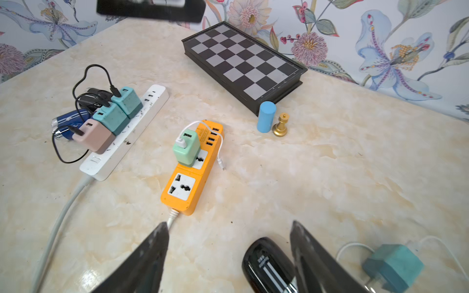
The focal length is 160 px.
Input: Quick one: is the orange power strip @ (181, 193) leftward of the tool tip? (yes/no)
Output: yes
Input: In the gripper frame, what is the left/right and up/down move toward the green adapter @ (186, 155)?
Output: left: 65 millimetres; down: 39 millimetres
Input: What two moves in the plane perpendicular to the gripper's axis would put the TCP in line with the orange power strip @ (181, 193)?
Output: left: 75 millimetres; down: 95 millimetres
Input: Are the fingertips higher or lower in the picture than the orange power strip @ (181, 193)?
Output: lower
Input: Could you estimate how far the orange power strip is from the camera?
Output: about 255 millimetres
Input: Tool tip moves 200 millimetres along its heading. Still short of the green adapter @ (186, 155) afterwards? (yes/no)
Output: no
